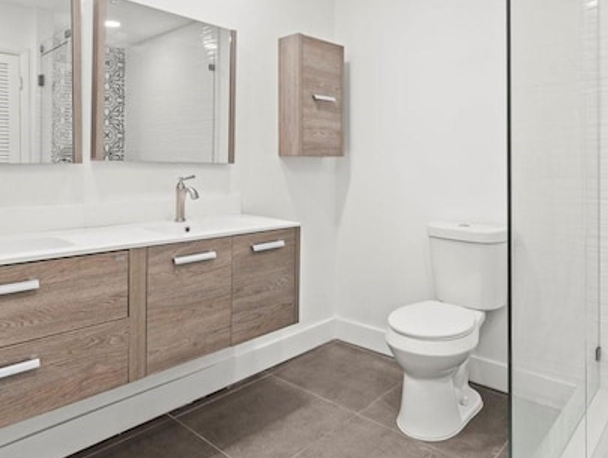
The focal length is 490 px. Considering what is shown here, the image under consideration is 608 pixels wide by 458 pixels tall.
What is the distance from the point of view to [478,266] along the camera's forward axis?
2.35 meters

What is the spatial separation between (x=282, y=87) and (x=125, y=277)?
4.94ft

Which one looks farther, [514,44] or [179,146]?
[179,146]

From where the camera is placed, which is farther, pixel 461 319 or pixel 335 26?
pixel 335 26

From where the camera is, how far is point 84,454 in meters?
2.04

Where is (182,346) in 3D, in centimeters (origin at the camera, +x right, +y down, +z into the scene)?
(-45, 43, 190)

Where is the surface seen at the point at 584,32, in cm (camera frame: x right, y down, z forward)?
(107, -75, 179)

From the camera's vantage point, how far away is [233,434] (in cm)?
216

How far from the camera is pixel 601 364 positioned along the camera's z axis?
2174 mm

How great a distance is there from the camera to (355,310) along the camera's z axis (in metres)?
3.16

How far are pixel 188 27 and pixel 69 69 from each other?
0.61 meters

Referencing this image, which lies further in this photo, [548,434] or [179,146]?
[179,146]

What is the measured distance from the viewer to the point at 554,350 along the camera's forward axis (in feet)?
5.00

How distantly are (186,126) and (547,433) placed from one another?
1851 mm

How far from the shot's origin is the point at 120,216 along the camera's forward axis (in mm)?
2144

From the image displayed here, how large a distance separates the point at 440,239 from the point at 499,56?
0.97 metres

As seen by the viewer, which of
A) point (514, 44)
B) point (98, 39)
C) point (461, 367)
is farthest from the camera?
point (461, 367)

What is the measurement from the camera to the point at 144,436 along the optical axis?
2158mm

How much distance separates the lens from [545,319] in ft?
4.69

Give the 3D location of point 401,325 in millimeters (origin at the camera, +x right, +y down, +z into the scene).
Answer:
(418, 402, 2146)

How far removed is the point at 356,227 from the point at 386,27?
1231 millimetres

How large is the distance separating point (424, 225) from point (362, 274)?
539 mm

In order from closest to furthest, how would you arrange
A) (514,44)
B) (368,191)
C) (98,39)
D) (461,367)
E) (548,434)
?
(514,44) < (548,434) < (98,39) < (461,367) < (368,191)
